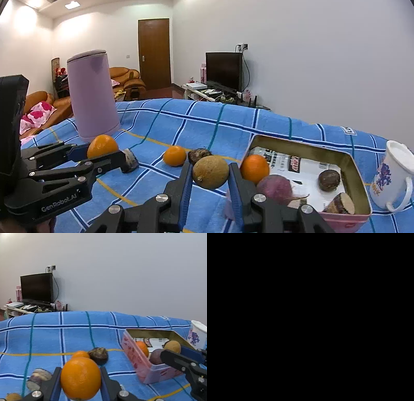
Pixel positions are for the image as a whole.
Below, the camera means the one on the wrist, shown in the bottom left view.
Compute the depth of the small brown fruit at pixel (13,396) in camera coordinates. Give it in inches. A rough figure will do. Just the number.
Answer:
5
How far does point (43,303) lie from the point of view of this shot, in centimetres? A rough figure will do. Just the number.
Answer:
165
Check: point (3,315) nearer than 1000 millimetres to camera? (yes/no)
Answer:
no
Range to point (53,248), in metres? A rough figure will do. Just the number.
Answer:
1.54
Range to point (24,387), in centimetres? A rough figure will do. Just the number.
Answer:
15
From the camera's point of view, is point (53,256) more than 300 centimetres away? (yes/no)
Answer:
no
